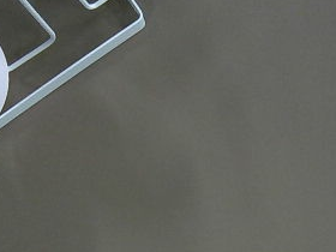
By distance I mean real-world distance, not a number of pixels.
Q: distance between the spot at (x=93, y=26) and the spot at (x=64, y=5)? 1.0 inches
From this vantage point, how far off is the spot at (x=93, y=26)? 15.9 inches
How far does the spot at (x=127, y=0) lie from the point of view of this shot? 16.0 inches
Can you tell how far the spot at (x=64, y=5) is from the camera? 16.1 inches
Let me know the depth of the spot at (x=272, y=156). 14.8 inches
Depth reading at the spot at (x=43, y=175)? 15.2 inches
